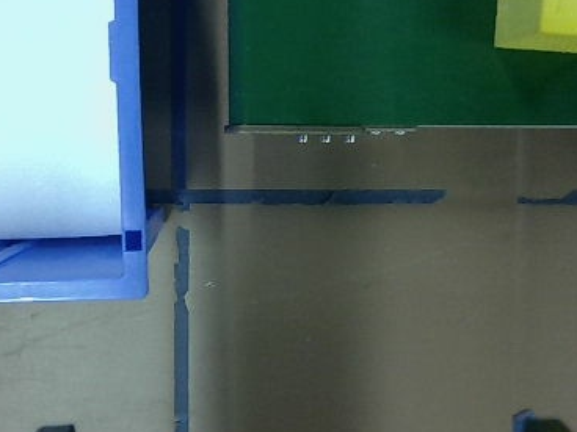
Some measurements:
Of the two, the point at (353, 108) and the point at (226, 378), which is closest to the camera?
The point at (353, 108).
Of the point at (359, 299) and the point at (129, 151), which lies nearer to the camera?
The point at (129, 151).
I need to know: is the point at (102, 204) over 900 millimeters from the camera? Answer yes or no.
No.
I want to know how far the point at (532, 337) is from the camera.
530 millimeters.
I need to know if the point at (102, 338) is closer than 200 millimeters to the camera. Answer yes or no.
No.
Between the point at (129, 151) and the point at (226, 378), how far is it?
211 millimeters.
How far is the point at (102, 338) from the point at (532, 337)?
302 millimeters.
